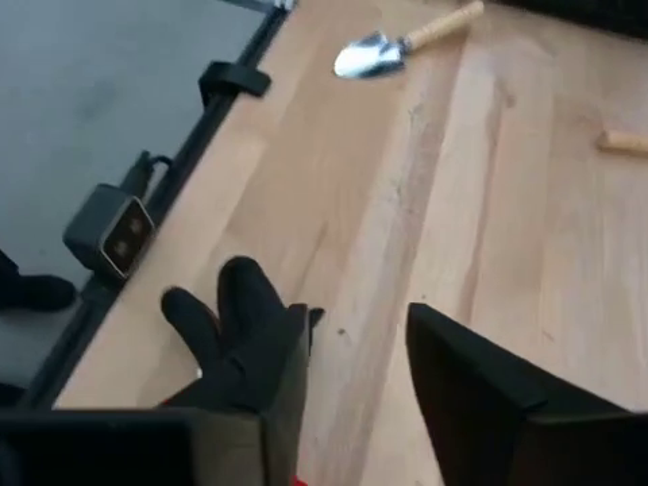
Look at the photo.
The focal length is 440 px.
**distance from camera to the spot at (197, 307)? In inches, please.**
10.2 in

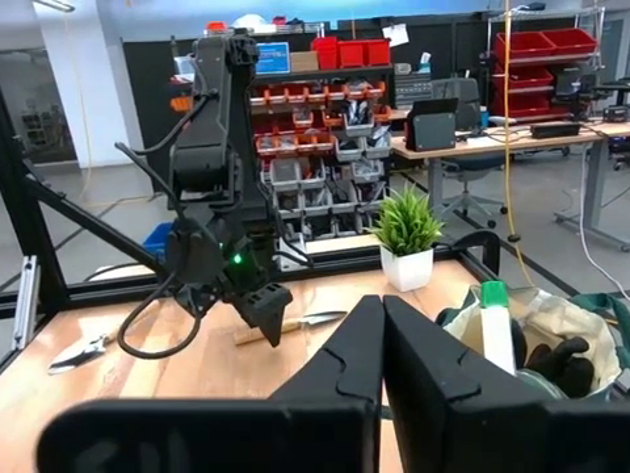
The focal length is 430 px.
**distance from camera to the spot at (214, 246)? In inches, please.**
17.7 in

